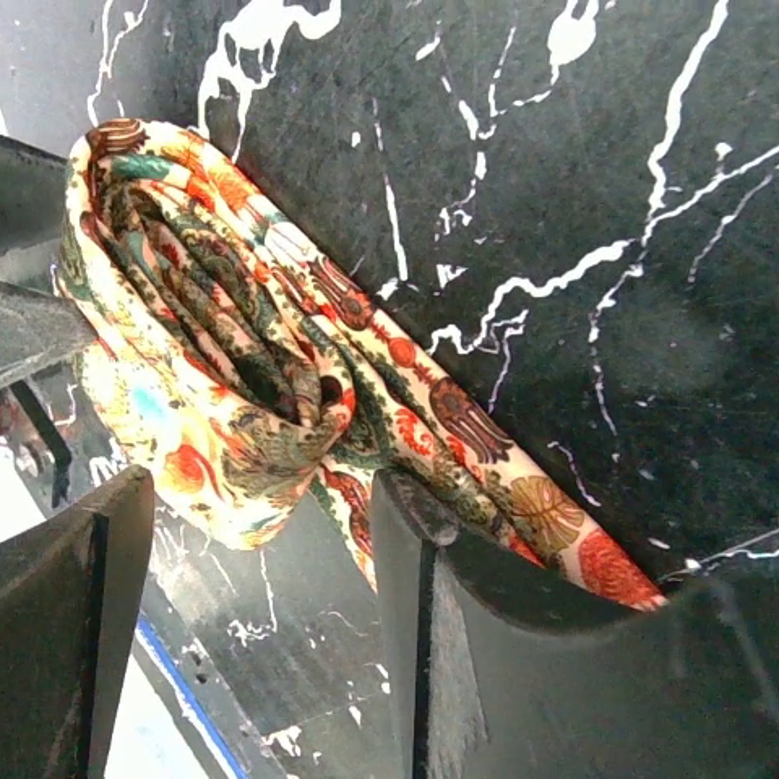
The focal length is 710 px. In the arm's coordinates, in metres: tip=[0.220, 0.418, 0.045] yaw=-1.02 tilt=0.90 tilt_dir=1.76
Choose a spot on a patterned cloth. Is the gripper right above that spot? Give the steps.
Patterned cloth: pixel (266, 393)
Where the gripper would land: (257, 479)
Offset right in the picture ≈ -0.004 m
Offset up in the picture ≈ 0.018 m
Picture right, in the arm's axes = (cos(yaw), sin(yaw)) = (cos(-1.02), sin(-1.02)) = (0.523, -0.852)
Picture up, in the arm's axes = (-sin(yaw), cos(yaw)) = (0.852, 0.523)
Move = offset right · picture right + offset up · picture up = -0.004 · (0.523, -0.852) + 0.018 · (0.852, 0.523) = (0.013, 0.013) m
New position = tip + move = (0.220, 0.418) + (0.013, 0.013) = (0.233, 0.431) m
Distance to move = √(0.013² + 0.013²) = 0.018 m
Lined up (within 0.02 m)? 0.018 < 0.02, so yes
